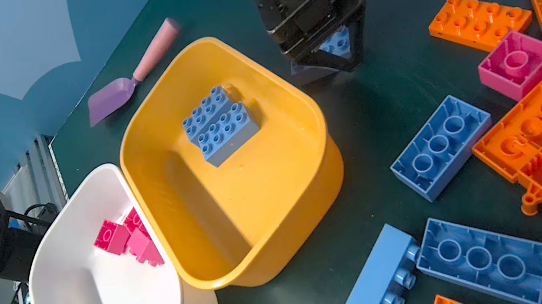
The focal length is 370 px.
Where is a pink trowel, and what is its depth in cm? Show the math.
Position in the image: (113, 96)
Endpoints: (89, 118), (179, 27)
Size in the image = sqrt((179 - 89)^2 + (118 - 27)^2) = 128 px
True size: about 20.2 cm
Depth = focal length * true size / size in the image = 370 * 20.2 / 128 = 58.4 cm
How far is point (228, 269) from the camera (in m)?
0.33
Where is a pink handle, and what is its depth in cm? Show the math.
Position in the image: (159, 46)
Endpoints: (137, 81), (175, 21)
Size in the image = sqrt((175 - 137)^2 + (81 - 21)^2) = 71 px
True size: about 10.3 cm
Depth = focal length * true size / size in the image = 370 * 10.3 / 71 = 53.7 cm
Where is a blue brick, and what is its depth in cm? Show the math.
Position in the image: (438, 152)
Endpoints: (421, 128), (464, 162)
Size in the image = sqrt((464 - 421)^2 + (162 - 128)^2) = 55 px
True size: about 3.7 cm
Depth = focal length * true size / size in the image = 370 * 3.7 / 55 = 24.9 cm
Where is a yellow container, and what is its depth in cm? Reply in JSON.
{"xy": [235, 215], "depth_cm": 36.0}
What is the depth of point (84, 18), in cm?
67.3
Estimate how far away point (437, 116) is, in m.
0.26
